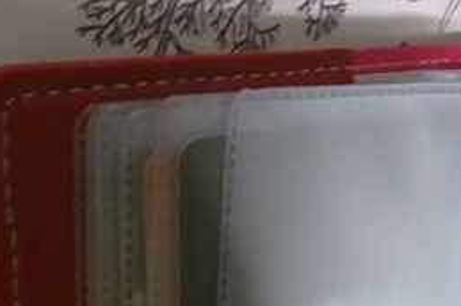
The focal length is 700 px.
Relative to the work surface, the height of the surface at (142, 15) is 0 cm.
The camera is 9 cm above the work surface.
